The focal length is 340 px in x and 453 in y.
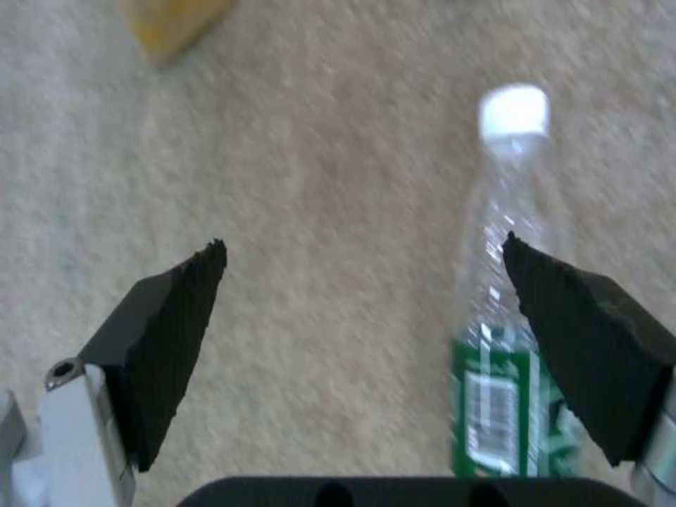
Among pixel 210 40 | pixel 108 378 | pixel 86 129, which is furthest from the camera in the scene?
pixel 86 129

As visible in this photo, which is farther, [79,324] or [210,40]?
[79,324]

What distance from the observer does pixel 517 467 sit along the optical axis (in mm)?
157

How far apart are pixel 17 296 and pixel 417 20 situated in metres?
0.462

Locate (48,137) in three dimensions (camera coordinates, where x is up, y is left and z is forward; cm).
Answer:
(9.1, 30.4, 35.1)

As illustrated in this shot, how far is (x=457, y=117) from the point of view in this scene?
22.6cm

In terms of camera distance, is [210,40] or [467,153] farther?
[210,40]

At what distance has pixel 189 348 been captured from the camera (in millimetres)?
97

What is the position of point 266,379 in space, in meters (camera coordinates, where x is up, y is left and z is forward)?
(-0.076, 0.060, 0.277)

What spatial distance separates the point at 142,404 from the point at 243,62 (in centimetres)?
24.9

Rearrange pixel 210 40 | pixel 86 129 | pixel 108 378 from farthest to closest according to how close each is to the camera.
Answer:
pixel 86 129
pixel 210 40
pixel 108 378

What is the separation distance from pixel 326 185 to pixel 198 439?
203 millimetres

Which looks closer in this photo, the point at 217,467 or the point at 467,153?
the point at 467,153

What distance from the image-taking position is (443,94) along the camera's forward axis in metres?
0.228

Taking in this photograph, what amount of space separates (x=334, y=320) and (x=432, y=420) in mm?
86

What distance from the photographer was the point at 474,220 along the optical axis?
22.3 cm

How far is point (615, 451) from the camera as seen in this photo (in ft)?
0.260

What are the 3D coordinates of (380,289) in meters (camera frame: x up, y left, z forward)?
(-0.019, -0.028, 0.245)

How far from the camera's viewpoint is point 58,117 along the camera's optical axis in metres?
0.345

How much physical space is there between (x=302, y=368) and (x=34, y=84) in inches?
14.34

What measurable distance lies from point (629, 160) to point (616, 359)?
0.167 m

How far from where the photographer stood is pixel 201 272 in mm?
106

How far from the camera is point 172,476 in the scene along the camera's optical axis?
1.020 ft
